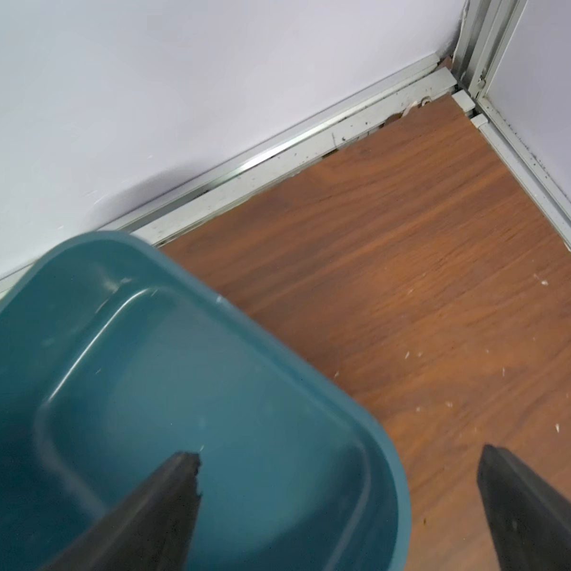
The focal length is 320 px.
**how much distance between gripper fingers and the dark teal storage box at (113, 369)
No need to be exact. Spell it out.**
nineteen centimetres

